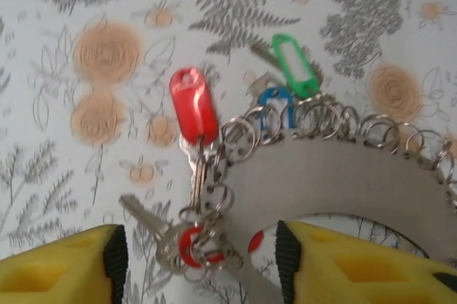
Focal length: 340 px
If y counts upward from the bottom of the image, does max(y of the silver key near 165,233, y of the red-tagged key near 196,114) equal the y of the silver key near 165,233?
Answer:
no
If a printer prints this photo starting from its top edge, which of the red-tagged key near 196,114 or the silver key near 165,233 gets printed first?
Answer:
the red-tagged key
